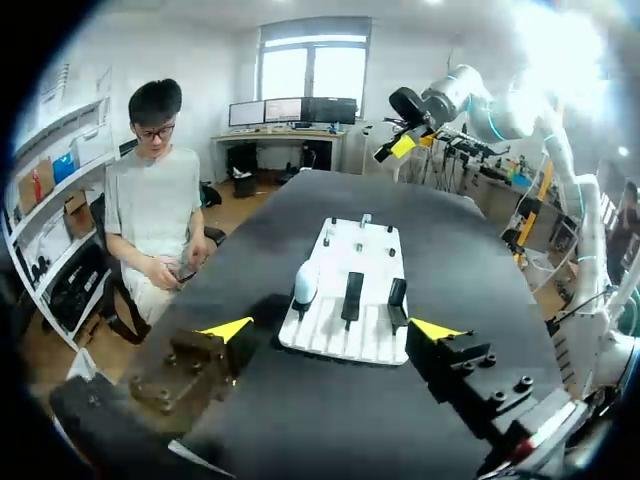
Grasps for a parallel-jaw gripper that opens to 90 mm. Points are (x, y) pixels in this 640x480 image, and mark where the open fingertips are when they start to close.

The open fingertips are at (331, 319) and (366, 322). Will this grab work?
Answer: Yes

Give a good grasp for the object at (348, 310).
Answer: [[335, 302], [366, 307]]

